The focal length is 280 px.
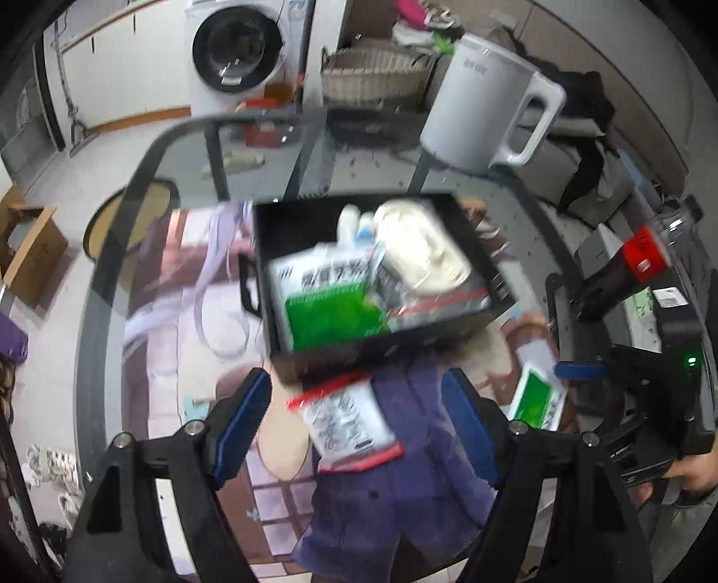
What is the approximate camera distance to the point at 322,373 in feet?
0.615

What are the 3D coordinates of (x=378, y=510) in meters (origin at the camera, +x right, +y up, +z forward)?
(0.016, -0.156, 0.158)

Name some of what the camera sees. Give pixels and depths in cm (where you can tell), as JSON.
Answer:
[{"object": "black bin", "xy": [269, 233], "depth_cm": 19.6}, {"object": "round glass table", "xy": [112, 251]}, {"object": "white kettle", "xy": [484, 103], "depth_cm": 29.2}]

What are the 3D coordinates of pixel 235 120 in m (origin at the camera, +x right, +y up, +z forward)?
(-0.227, 0.335, 0.403)

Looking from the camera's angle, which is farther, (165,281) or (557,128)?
(557,128)

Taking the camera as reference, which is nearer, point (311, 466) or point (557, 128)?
point (311, 466)

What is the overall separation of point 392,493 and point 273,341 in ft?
0.466

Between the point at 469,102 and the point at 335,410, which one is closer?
the point at 335,410

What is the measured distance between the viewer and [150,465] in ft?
0.170

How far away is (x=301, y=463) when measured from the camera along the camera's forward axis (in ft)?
0.551

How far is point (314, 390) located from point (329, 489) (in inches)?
2.96

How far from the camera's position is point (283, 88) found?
0.960m

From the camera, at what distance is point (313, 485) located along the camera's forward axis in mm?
161

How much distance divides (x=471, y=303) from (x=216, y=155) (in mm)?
425

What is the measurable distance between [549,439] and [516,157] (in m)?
0.431

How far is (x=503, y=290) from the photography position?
19.0 cm

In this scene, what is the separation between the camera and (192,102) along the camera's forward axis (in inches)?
37.71

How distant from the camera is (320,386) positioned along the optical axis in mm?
190
